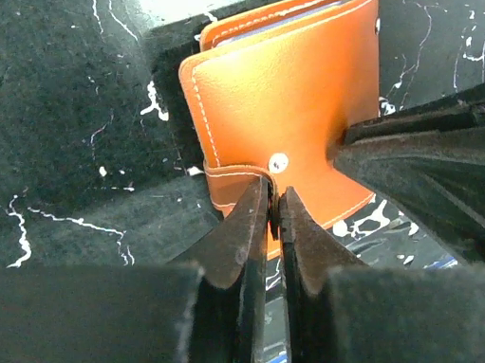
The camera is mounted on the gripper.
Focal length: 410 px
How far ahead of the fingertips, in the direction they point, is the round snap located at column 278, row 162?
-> 13 millimetres.
